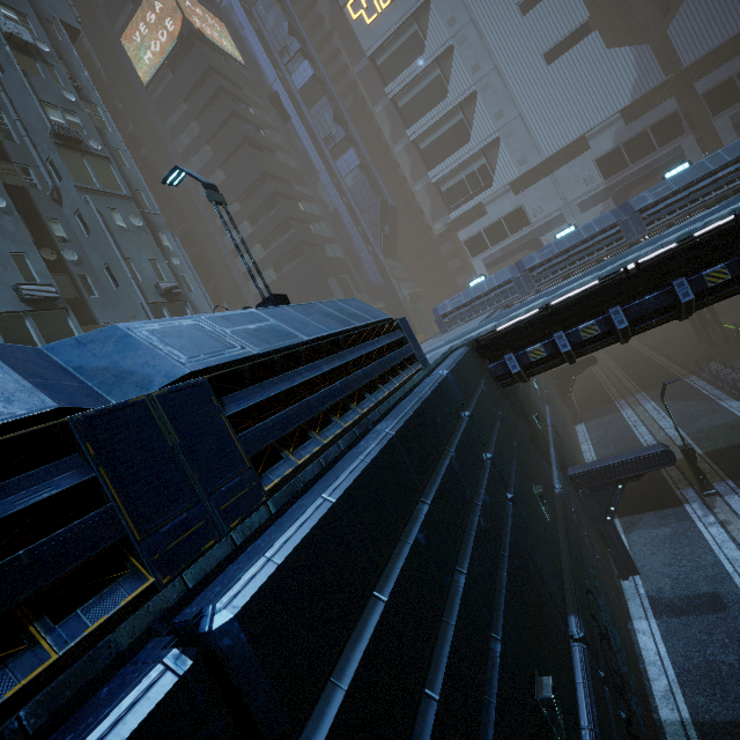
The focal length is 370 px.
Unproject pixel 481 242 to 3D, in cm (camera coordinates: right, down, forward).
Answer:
(1417, -1623, 4700)

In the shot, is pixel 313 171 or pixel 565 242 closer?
pixel 565 242

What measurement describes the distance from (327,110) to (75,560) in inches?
2165

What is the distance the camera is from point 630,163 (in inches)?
1555

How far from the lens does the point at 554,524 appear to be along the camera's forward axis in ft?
34.1

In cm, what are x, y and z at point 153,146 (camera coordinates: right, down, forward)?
(-2314, -2389, 3950)

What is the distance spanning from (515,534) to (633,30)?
77895 mm

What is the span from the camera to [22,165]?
720 inches

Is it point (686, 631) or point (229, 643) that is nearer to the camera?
point (229, 643)

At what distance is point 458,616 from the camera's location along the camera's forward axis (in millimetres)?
3918

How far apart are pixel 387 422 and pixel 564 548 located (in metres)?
8.17

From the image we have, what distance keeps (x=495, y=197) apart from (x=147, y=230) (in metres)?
39.2

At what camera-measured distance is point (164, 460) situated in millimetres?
2527

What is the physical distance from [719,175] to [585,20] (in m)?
33.9

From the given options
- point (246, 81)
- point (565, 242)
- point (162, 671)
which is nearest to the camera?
point (162, 671)

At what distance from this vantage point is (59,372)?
2766 mm

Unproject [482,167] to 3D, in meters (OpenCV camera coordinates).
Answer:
(13.86, -24.95, 45.50)

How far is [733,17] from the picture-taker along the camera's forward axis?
3425 centimetres

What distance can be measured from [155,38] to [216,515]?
56098mm

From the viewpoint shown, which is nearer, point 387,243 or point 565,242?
point 565,242

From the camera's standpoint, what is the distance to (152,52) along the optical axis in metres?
40.0

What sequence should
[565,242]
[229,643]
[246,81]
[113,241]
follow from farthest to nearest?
[246,81], [565,242], [113,241], [229,643]

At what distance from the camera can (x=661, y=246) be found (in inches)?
312
